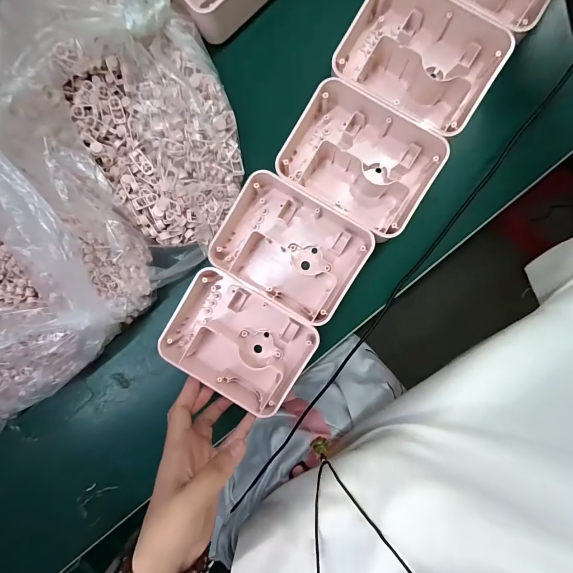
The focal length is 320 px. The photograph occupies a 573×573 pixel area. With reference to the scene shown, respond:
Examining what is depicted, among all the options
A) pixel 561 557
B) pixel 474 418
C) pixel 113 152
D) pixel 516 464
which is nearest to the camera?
pixel 561 557

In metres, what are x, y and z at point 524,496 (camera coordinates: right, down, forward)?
(0.124, 0.110, 0.168)

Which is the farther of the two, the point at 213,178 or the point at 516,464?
the point at 213,178

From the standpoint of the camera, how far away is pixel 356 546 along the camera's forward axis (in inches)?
7.99

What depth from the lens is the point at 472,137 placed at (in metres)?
0.36

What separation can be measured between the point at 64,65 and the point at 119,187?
124 mm

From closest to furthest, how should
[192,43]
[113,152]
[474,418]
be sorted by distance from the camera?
[474,418] → [192,43] → [113,152]

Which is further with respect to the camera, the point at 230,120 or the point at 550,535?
the point at 230,120

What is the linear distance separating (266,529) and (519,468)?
0.19 meters

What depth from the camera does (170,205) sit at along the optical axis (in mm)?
302

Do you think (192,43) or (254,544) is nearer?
(254,544)

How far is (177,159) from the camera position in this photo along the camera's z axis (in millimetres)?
303

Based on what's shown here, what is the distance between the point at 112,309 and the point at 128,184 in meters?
0.12

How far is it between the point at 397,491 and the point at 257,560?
116 millimetres

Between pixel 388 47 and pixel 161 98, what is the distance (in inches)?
8.32

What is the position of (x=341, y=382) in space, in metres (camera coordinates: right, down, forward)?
(0.075, 0.132, 0.440)

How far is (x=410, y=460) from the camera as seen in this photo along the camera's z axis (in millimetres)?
229

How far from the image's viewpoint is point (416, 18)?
0.993ft

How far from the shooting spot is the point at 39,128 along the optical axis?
0.30 meters

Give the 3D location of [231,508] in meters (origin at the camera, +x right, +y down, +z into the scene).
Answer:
(-0.072, 0.291, 0.415)

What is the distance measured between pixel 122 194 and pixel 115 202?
1.3 cm

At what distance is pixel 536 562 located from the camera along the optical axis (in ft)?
0.49

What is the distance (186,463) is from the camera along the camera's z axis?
0.23 metres
